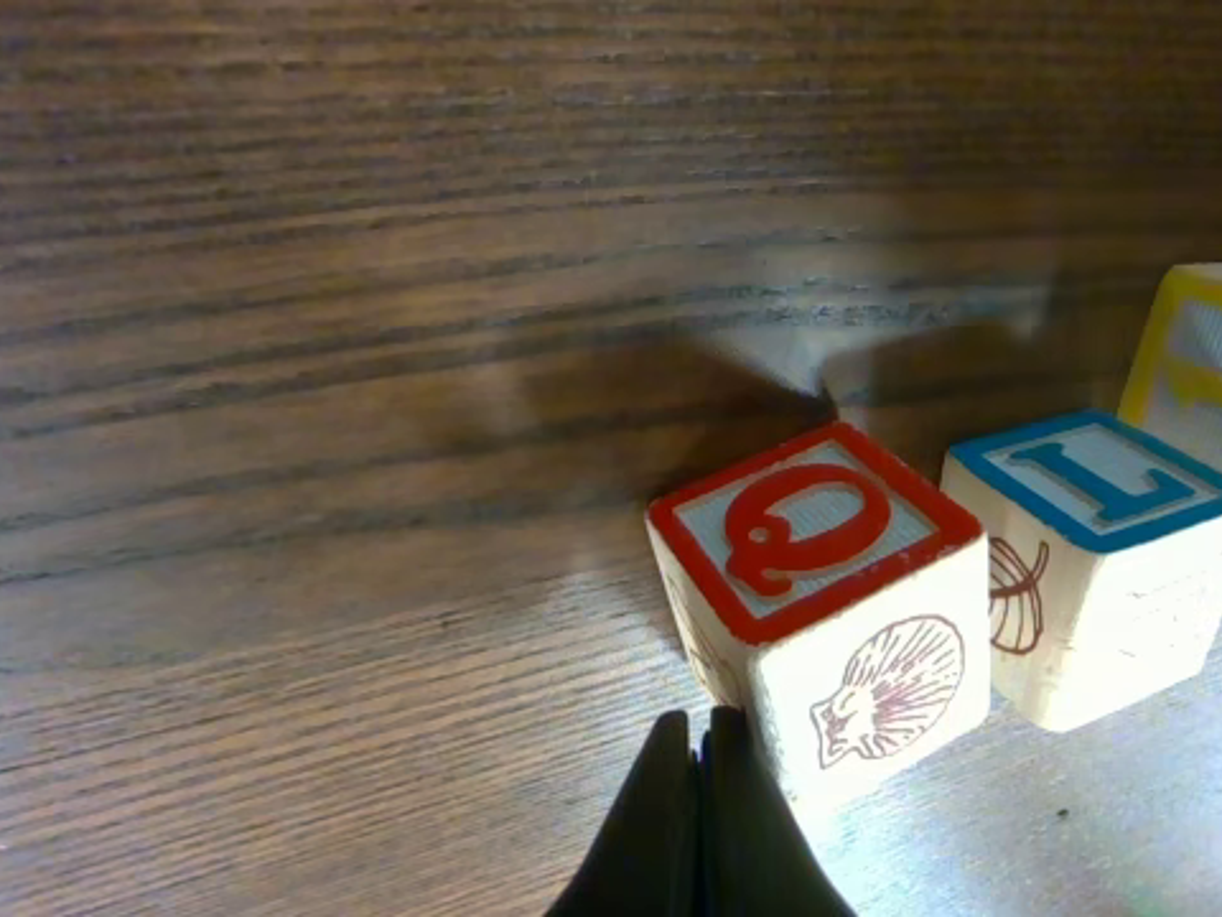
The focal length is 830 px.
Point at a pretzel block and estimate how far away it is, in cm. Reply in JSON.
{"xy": [821, 556], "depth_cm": 9.0}
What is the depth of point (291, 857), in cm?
10.7
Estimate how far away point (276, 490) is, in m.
0.085
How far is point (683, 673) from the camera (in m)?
0.121
